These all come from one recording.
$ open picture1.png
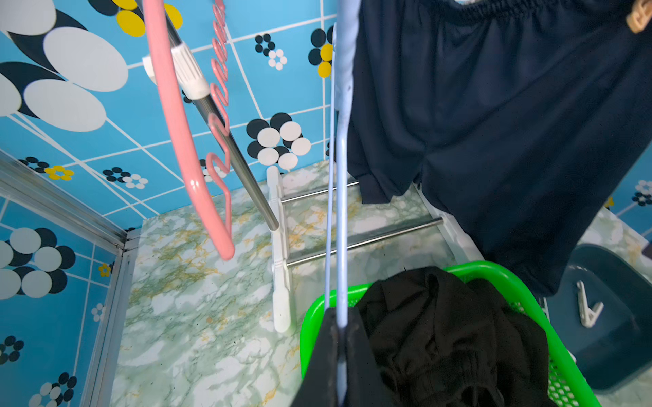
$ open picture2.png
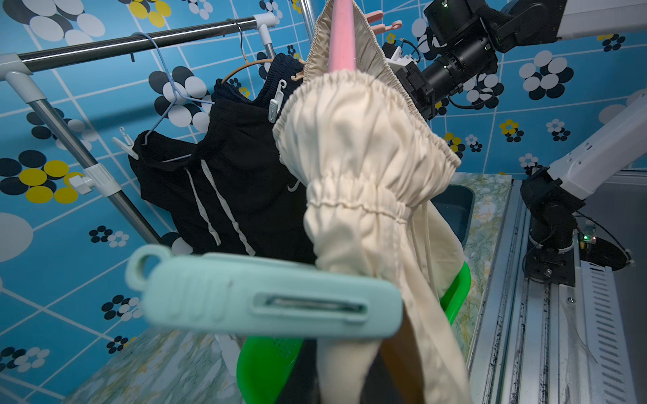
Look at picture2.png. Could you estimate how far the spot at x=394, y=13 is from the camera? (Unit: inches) The distance between the camera and the spot at x=394, y=13 comes out to 28.2 inches.
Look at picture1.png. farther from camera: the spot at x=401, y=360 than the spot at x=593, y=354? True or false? false
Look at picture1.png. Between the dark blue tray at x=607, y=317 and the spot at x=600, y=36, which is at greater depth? Of the dark blue tray at x=607, y=317 and the spot at x=600, y=36, the camera is farther from the dark blue tray at x=607, y=317.
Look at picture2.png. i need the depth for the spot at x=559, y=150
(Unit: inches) The distance from the camera to the spot at x=559, y=150 is 25.5 inches.
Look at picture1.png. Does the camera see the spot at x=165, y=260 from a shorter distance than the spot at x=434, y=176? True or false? false
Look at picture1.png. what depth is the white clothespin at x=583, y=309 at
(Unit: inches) The white clothespin at x=583, y=309 appears at a camera distance of 16.7 inches.
